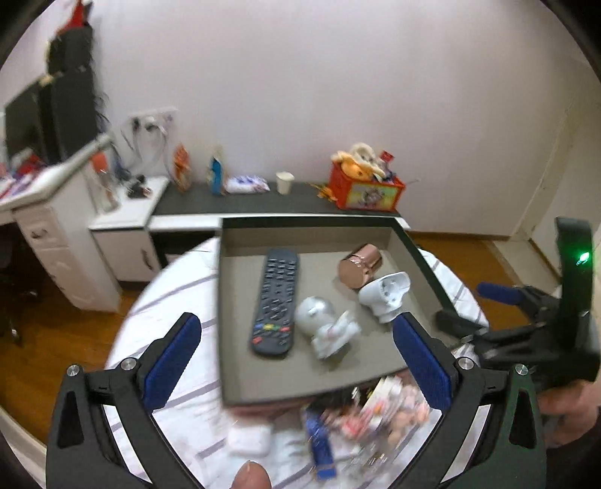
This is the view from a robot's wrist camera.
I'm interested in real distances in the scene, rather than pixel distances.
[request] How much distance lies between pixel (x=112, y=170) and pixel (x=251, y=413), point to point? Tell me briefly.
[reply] As the crow flies, pixel (x=112, y=170) to pixel (x=251, y=413) is 123.5 cm.
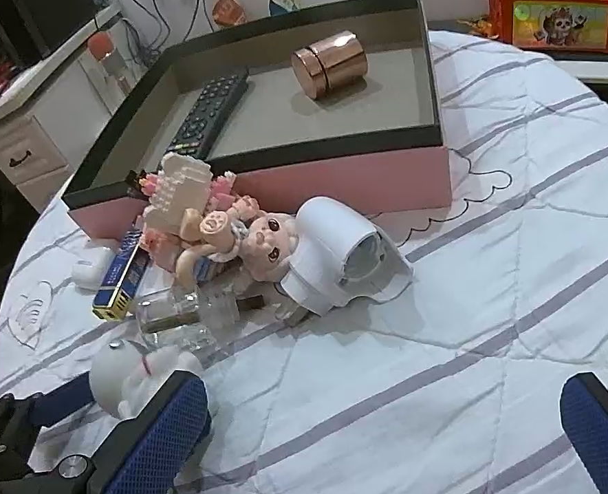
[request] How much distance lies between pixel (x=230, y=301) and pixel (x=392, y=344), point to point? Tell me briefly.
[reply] As the crow flies, pixel (x=230, y=301) to pixel (x=392, y=344) is 9.3 cm.
